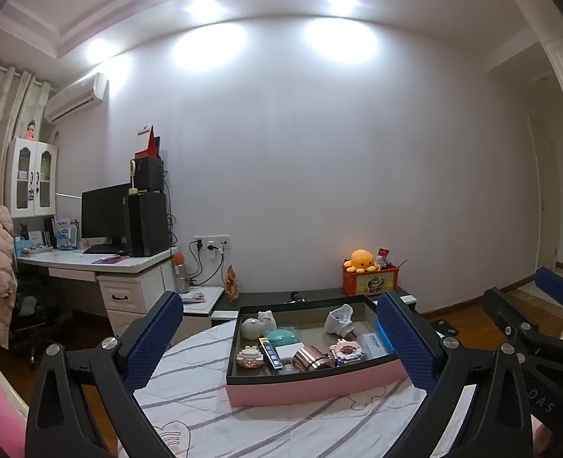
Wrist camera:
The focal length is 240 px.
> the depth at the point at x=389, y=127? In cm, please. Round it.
That's 146 centimeters.
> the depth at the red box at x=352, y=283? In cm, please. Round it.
That's 134 centimeters.
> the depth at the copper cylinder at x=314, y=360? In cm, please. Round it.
That's 30 centimeters.
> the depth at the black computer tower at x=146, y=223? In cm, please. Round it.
That's 119 centimeters.
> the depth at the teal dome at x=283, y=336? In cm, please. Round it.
That's 40 centimeters.
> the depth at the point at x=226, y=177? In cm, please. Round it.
That's 148 centimeters.
